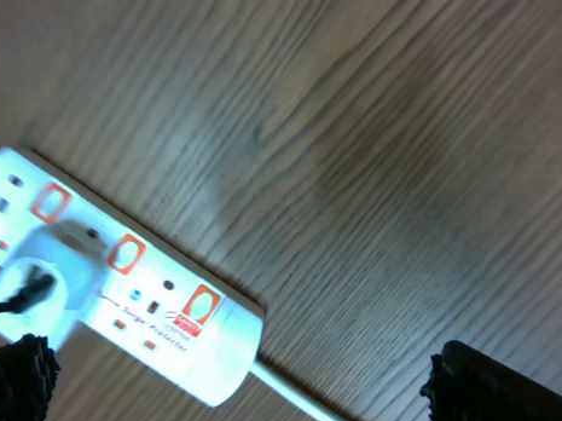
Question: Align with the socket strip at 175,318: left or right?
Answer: In the photo, the socket strip at 175,318 is found to the left of the gripper.

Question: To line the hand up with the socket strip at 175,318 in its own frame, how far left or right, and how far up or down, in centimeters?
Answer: In the end effector's frame, pointing the fingers straight at the socket strip at 175,318 calls for a shift of 4.5 cm left and 8.3 cm down.

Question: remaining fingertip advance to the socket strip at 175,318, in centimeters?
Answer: The along-axis distance from the fingertips to the socket strip at 175,318 works out to 11.6 cm.

